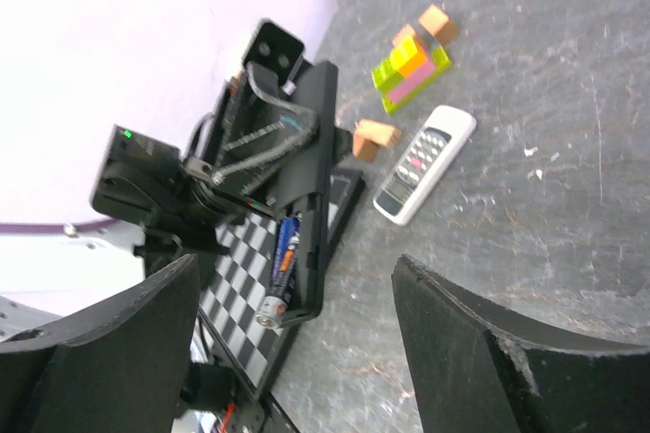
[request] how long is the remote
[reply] about 13.4 centimeters
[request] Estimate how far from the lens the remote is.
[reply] about 40.4 centimeters
